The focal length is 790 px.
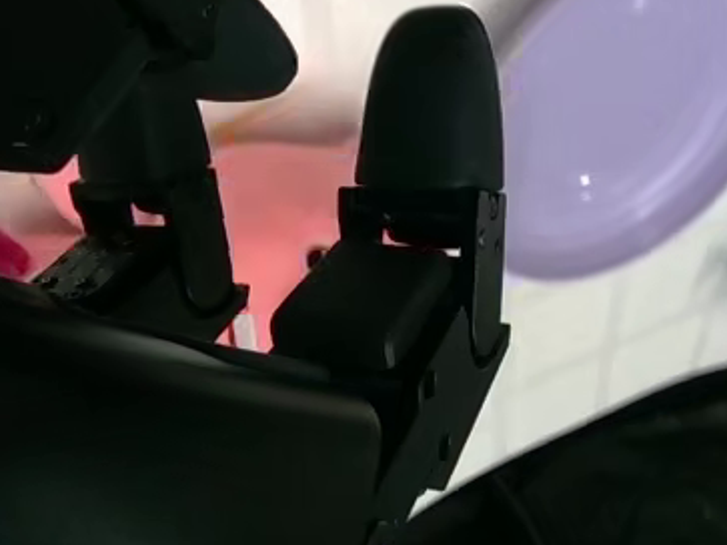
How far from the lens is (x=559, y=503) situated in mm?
865

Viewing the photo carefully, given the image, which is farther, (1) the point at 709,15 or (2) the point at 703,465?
(2) the point at 703,465

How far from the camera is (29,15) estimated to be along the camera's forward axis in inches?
3.05

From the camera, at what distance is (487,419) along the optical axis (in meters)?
0.529

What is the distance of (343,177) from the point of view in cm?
34.7

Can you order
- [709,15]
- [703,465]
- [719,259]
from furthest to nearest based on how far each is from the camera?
1. [703,465]
2. [719,259]
3. [709,15]

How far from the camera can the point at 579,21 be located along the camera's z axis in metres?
0.339

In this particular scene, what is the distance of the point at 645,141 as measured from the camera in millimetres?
411

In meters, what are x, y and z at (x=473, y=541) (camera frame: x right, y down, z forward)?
(0.118, 0.286, 0.853)

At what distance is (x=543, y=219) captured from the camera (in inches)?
16.36

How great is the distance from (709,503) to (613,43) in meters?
0.670

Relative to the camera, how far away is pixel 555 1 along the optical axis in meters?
0.326

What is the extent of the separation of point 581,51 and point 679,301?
25.2cm

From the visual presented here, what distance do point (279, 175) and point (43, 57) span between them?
25.6 cm

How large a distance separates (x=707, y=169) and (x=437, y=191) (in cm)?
36.1

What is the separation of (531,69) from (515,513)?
616 mm

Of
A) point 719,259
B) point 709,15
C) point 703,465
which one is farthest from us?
point 703,465

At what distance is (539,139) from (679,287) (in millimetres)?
210

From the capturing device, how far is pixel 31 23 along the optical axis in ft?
0.254

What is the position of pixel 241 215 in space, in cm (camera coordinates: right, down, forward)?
(-5.2, -2.5, 34.0)

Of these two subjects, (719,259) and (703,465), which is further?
(703,465)

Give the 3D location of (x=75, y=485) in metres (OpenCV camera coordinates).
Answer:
(-0.023, 0.017, 0.065)
